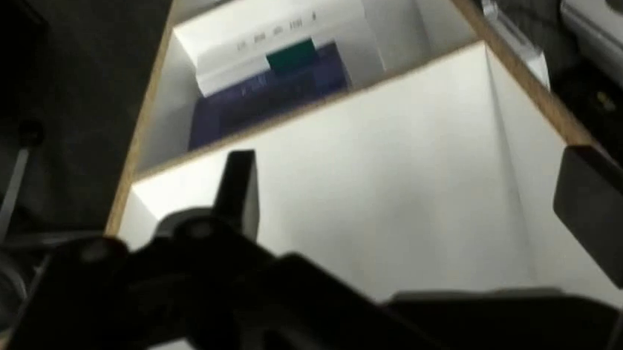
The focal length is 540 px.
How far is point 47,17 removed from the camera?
4.863 ft

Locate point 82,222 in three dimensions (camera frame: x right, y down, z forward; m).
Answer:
(-0.747, 0.155, 1.811)

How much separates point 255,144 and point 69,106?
1368 millimetres

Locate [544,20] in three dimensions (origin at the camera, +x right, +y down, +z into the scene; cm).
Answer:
(82.1, -54.5, 185.5)

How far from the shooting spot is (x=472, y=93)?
15.84 inches

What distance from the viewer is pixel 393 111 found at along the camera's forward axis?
40.8 cm

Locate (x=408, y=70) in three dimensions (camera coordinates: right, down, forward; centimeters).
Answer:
(7.2, -7.8, 39.6)

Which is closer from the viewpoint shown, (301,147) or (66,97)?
(301,147)

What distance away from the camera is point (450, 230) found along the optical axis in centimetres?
48.7

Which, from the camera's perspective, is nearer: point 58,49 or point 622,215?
point 622,215

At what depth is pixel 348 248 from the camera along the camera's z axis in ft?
1.617

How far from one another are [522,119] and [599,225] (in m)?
0.255

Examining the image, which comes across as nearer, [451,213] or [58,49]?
[451,213]

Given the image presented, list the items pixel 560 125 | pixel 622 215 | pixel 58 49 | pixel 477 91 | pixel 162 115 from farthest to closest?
pixel 58 49, pixel 162 115, pixel 477 91, pixel 560 125, pixel 622 215

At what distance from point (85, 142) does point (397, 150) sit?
4.764 feet

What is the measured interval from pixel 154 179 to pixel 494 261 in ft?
1.045

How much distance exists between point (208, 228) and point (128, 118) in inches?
63.33

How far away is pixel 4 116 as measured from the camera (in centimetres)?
160.2

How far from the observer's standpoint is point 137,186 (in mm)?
439

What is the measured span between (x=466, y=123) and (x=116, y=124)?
1.416 metres

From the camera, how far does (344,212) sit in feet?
1.528

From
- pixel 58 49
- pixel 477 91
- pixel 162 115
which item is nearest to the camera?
pixel 477 91

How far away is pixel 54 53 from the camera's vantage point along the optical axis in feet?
4.976
